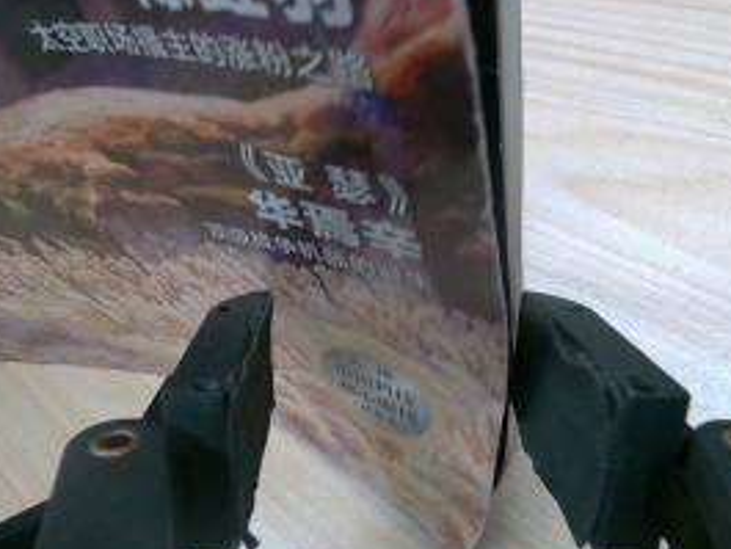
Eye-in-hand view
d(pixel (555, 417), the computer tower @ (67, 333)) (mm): not in the image
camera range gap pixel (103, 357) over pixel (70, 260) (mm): 43
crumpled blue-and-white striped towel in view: NO
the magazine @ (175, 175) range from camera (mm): 83
